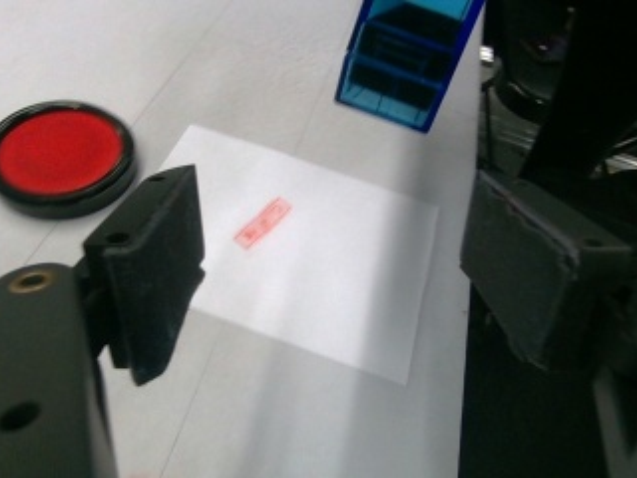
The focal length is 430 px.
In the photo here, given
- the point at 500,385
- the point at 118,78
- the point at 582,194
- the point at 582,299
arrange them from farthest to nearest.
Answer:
the point at 582,194, the point at 118,78, the point at 500,385, the point at 582,299

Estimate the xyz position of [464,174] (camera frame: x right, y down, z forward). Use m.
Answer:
(0.090, -0.040, 0.268)

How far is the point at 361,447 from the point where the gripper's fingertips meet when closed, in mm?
108

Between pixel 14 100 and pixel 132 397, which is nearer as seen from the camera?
pixel 132 397

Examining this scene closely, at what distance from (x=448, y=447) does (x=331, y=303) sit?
3.01 inches

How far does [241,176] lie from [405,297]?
107 mm

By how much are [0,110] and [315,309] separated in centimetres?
20.3

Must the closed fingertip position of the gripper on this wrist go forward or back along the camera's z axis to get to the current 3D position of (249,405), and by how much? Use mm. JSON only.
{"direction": "forward", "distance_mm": 63}

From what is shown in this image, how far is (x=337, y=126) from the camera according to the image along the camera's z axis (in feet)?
0.89

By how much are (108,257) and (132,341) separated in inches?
0.70

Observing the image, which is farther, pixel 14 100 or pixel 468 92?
pixel 468 92

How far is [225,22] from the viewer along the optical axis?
0.31 meters

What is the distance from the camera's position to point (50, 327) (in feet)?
0.20

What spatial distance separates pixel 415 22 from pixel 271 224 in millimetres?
126

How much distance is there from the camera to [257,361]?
18.1 cm

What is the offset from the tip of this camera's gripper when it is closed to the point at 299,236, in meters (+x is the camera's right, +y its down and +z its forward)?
(-0.011, 0.003, 0.112)

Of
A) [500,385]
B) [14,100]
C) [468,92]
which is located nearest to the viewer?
[500,385]

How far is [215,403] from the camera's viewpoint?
16.9 centimetres

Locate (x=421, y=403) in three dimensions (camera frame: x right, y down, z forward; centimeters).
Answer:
(4.3, 7.0, 18.4)

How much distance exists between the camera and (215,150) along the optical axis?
24.1 cm

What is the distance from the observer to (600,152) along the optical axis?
43.7 centimetres

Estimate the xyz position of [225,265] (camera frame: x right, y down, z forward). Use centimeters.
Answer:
(-4.4, 1.3, 20.2)

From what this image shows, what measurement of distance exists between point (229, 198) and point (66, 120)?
9.3 centimetres

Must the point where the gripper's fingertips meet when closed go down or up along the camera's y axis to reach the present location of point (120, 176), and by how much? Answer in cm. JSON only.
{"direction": "up", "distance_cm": 2.6}

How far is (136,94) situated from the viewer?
0.831 ft

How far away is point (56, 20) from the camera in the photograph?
0.912ft

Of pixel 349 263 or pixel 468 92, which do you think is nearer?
pixel 349 263
